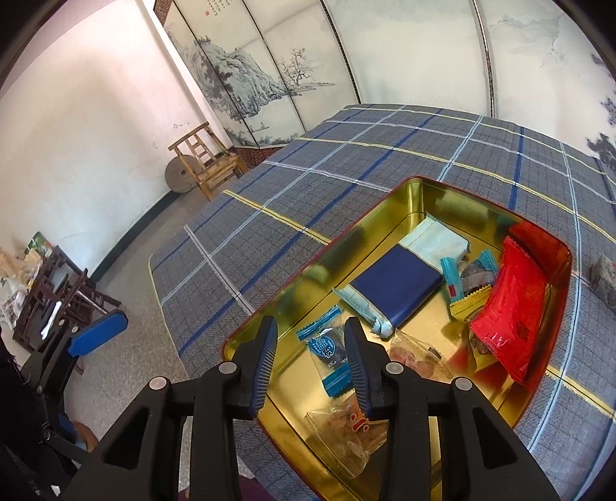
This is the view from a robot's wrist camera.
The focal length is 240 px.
Where along the depth axis is the tin seen at (420, 196), counting from the camera? 21.4 centimeters
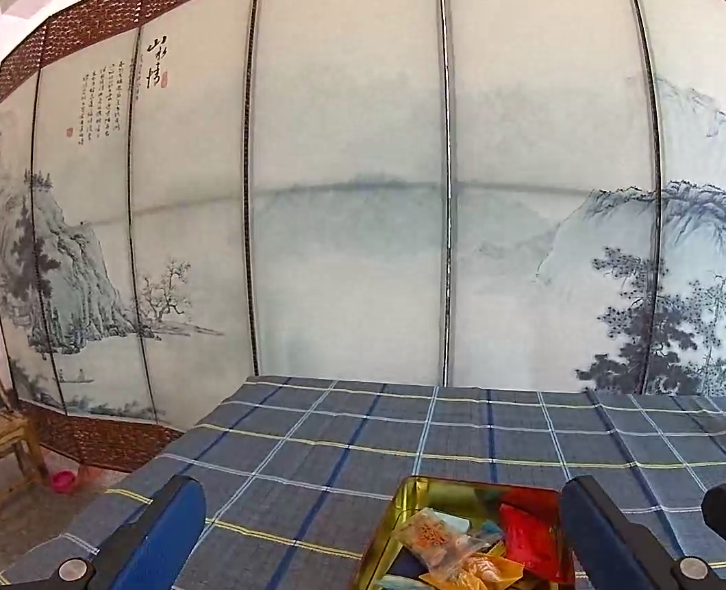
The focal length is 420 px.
Where along the depth axis is point (184, 236), counting from the camera? 113.0 centimeters
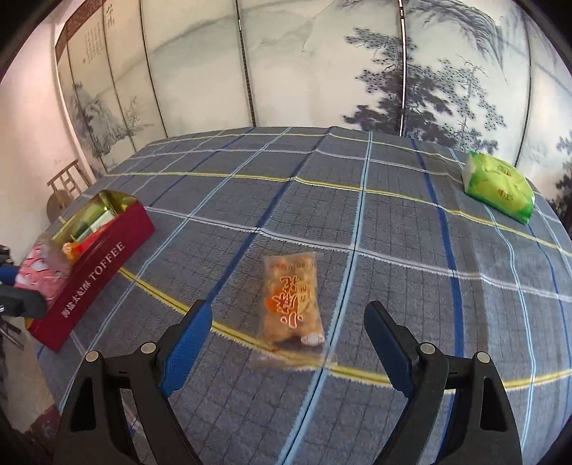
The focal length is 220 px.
Where along the depth axis is point (292, 129), counting from the camera? 49.9 centimeters
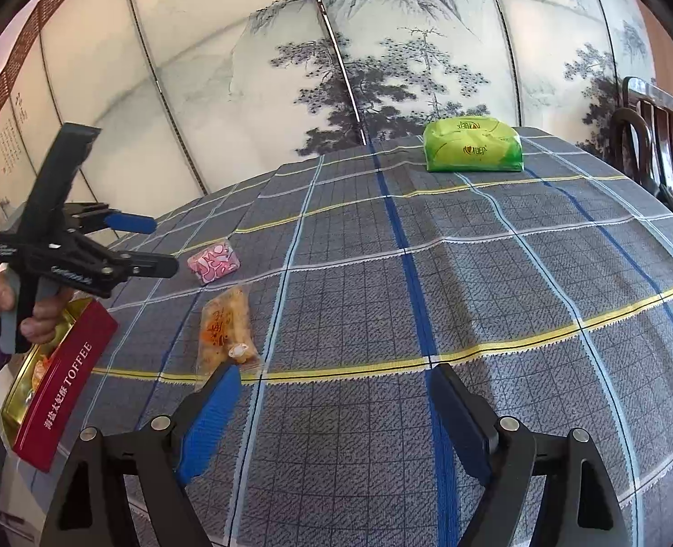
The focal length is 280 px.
Where along the depth axis is the pink snack seen at (214, 260), counting from the camera? 26.7 centimeters
